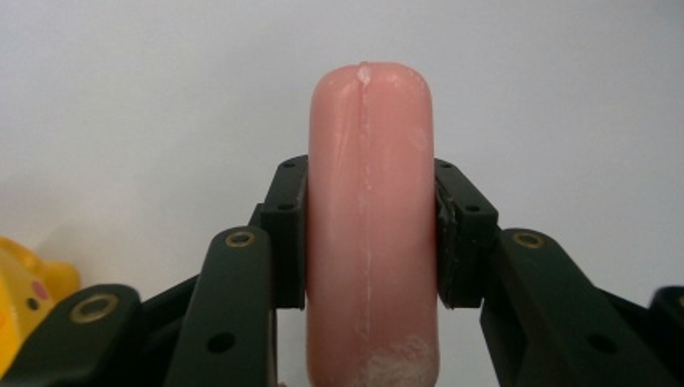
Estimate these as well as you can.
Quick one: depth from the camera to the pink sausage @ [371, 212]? Roughly 3.0 inches from the viewpoint.
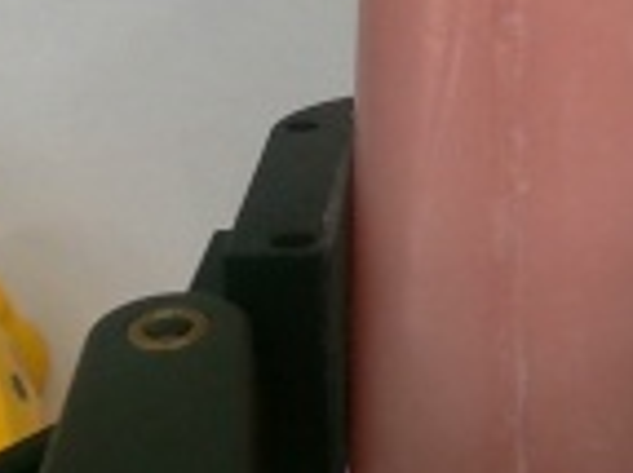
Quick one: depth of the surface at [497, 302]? Roughly 3.0 inches from the viewpoint.
